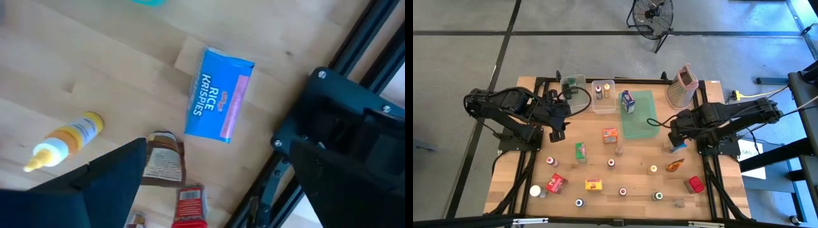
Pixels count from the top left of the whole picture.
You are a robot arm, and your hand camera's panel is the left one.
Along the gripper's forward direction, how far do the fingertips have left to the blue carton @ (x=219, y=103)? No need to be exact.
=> 2 inches
